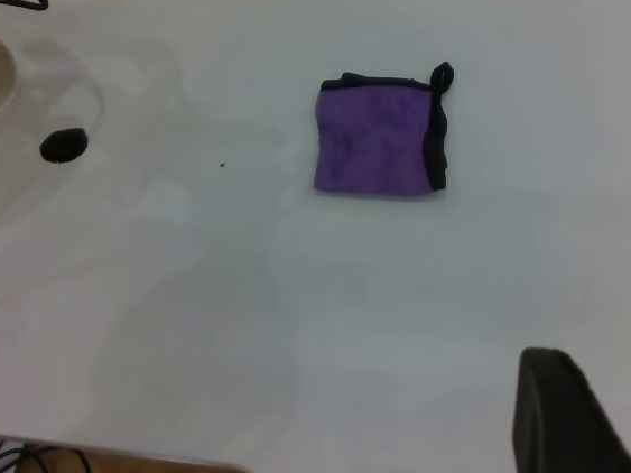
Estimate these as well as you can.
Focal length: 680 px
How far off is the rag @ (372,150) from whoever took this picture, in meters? 0.578 m
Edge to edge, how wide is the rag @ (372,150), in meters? 0.112 m
